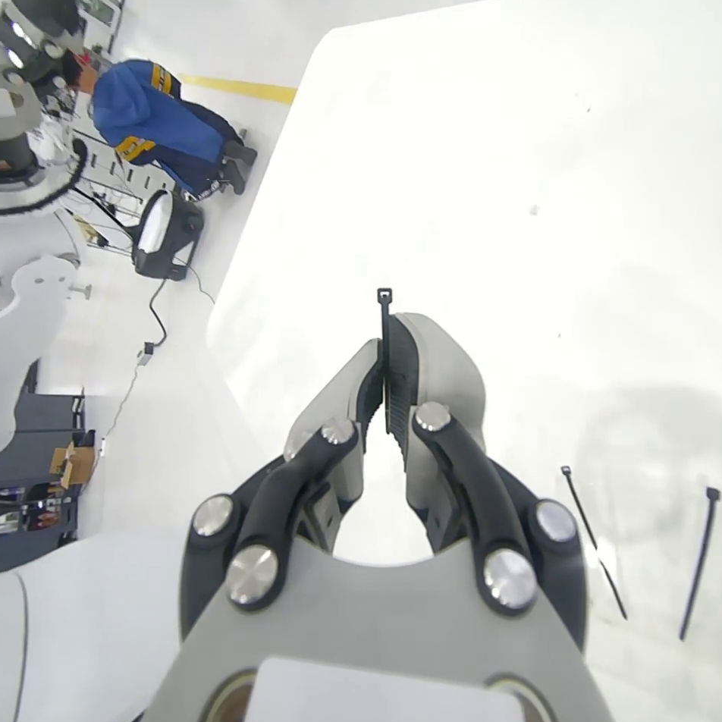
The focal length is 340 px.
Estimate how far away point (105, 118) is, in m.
1.64
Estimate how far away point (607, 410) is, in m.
0.22
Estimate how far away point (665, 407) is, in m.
0.20
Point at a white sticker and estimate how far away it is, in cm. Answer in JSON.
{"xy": [393, 700], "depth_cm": 4.6}
